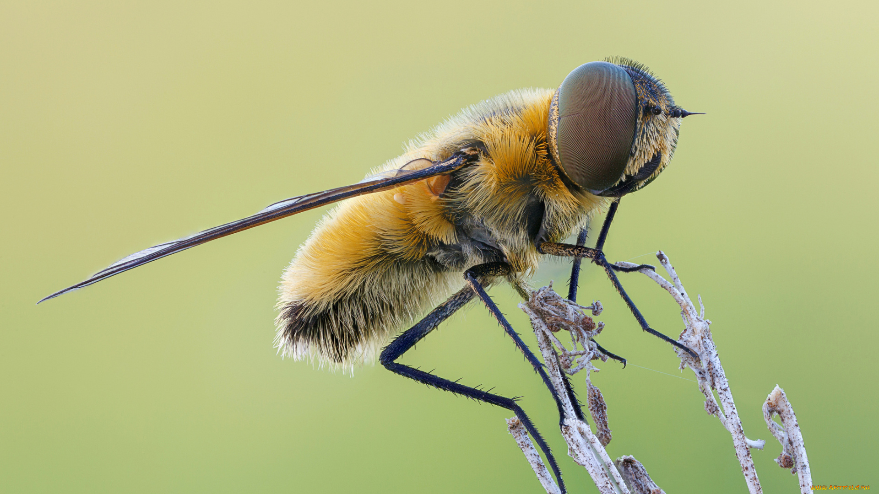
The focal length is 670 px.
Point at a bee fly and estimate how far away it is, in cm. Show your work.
Pixel: (462, 221)
Edges: (49, 295), (686, 111)
Span in pixels = sqrt((686 - 49)^2 + (295 - 111)^2) = 663 px
Actual span: about 1.6 cm
Distance = focal length * actual span / span in pixels = 670 * 1.6 / 663 = 1.6 cm
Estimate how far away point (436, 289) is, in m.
0.019
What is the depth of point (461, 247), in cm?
1.7
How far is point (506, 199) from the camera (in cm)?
1.6
